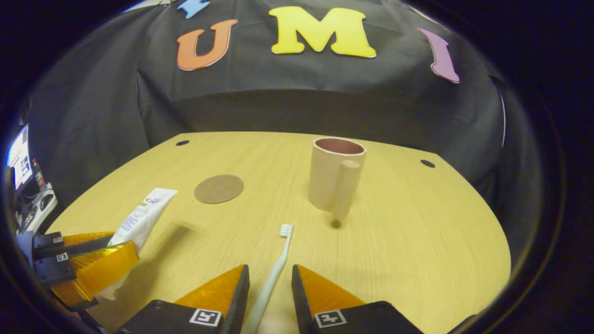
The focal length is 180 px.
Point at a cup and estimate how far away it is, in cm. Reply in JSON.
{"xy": [340, 176], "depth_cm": 18.6}
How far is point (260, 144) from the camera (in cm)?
49.7
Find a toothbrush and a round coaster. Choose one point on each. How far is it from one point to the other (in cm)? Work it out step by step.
Toothbrush: pixel (251, 325), depth ≈ 11.5 cm
Round coaster: pixel (221, 187), depth ≈ 31.8 cm
Difference across the image ≈ 16.2 cm
Depth difference = 31.8 - 11.5 = 20.3 cm
Distance = √(difference across the image² + depth difference²) = √(16.2² + 20.3²) = 26.0 cm
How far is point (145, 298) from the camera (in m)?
0.127
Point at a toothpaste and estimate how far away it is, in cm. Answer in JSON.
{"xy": [134, 230], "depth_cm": 12.9}
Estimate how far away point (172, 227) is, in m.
0.233
